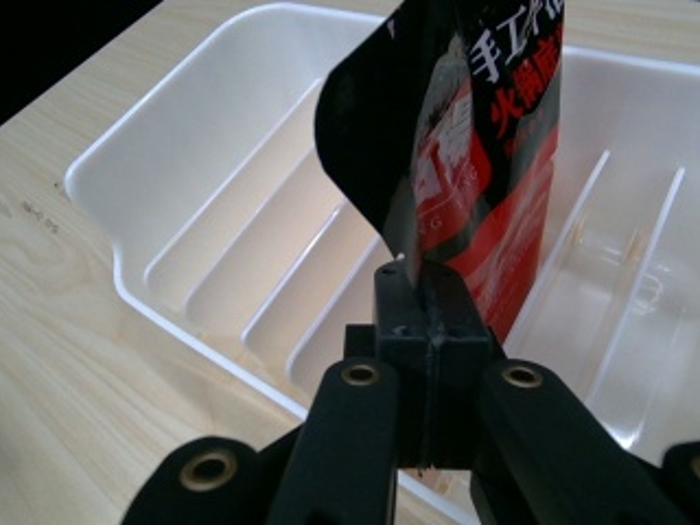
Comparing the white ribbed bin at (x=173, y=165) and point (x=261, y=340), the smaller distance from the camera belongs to point (x=261, y=340).
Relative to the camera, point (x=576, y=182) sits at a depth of 0.185 m.
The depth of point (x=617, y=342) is 0.186 m.
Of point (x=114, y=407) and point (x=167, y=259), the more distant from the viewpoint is point (x=114, y=407).
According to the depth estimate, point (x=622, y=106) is 0.155 m from the camera.
